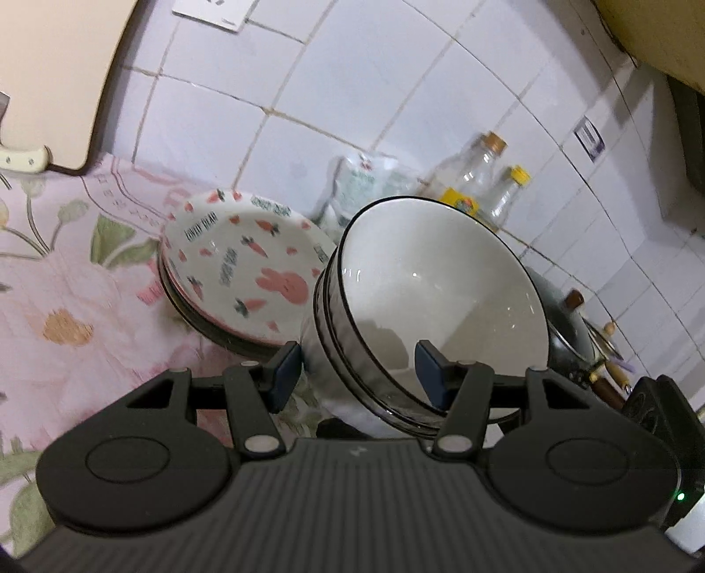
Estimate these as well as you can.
Under 1 m from the camera, the point at (x=501, y=176)? (yes/no)
Answer:
yes
Which object lies further away from the lens, the bunny-and-carrot plate at (x=247, y=273) or the point at (x=498, y=132)?
Answer:
The point at (x=498, y=132) is further away.
What is the depth value of the point at (x=325, y=119)?
Answer:
It's 0.389 m away.
Determine whether the point at (x=216, y=7) is positioned farther from the camera than the point at (x=513, y=147). (yes/no)
Answer:
no
Please give distance of the bunny-and-carrot plate at (x=247, y=273) from the point at (x=87, y=150).
Answer:
I get 0.250 m.
What is the distance between the camera and the point at (x=87, y=150)?
Answer:
About 0.263 m.
